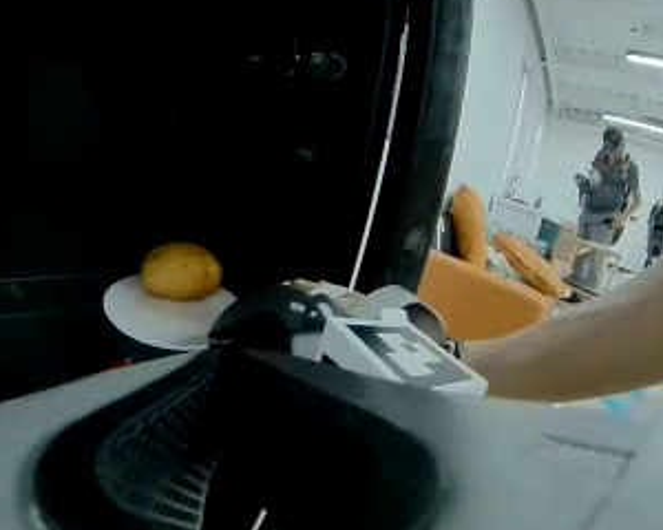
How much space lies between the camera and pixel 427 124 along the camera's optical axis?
27.6cm

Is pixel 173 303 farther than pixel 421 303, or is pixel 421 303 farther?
pixel 173 303

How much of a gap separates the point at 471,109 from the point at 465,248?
31.60 inches

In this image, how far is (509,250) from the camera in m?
2.095

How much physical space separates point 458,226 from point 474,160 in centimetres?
59.7

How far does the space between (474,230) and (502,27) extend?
60.69 inches

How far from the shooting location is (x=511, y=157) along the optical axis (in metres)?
3.240

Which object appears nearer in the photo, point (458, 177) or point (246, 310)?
point (246, 310)

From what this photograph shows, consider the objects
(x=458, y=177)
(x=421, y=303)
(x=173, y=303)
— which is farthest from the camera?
(x=458, y=177)

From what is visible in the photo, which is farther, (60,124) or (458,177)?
(458,177)

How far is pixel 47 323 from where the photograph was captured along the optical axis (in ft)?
1.194

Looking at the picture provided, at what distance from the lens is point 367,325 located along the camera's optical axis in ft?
0.644

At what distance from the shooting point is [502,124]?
8.641 ft

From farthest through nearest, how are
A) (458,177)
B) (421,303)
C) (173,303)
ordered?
(458,177), (173,303), (421,303)

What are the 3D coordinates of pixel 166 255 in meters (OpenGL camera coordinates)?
(-0.171, 0.006, -0.327)

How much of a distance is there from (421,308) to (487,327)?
1.361 m

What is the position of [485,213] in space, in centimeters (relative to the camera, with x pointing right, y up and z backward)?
(93.1, 27.9, -206.5)

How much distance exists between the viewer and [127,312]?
0.957ft

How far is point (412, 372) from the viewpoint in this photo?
16.6 centimetres

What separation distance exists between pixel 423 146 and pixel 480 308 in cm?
132.6

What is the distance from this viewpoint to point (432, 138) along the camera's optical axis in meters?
0.281

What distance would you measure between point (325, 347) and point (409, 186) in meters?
0.168

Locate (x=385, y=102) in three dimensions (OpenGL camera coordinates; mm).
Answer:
(54, 138, -281)
